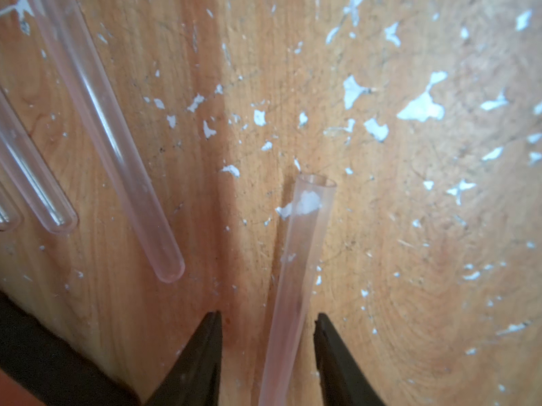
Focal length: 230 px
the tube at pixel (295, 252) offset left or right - 0.5 in right
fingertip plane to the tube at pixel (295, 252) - 0.8 in
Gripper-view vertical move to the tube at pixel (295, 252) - Up
